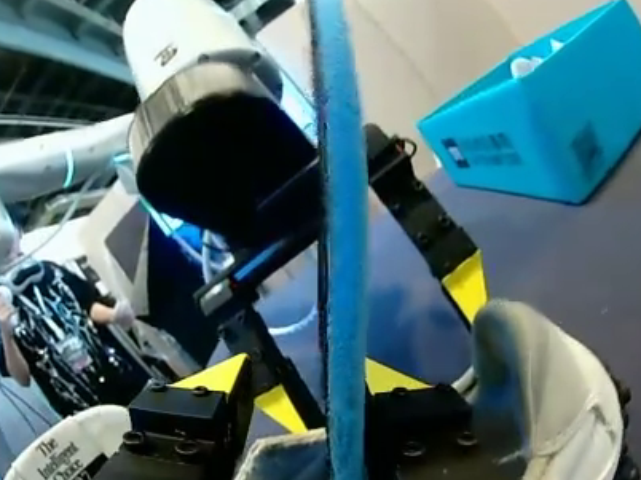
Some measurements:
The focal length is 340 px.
[request] Need depth of the point at [394, 35] from the camera.
[reply] 68 inches
[request] Depth-wise, the point at [114, 48] or the point at [204, 27]: which comes first?
[reply] the point at [204, 27]
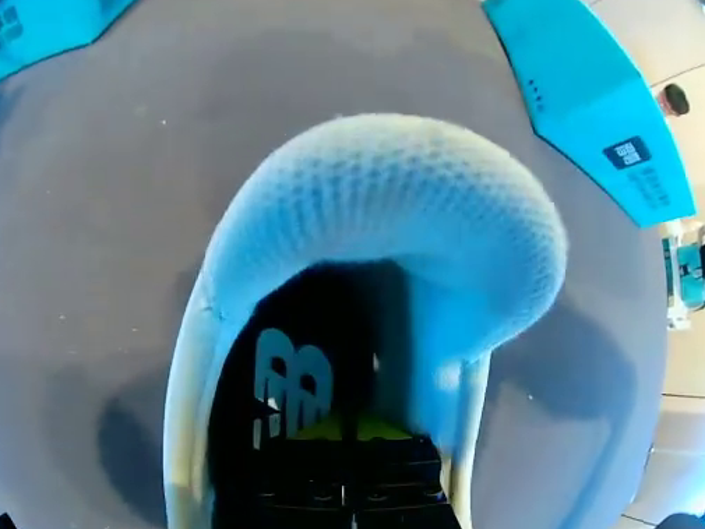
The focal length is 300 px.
[request] Need depth of the point at [122, 360] from the camera.
[reply] 4 inches
[request] Depth-wise, the point at [168, 316] or the point at [504, 383]: which comes first?
[reply] the point at [168, 316]
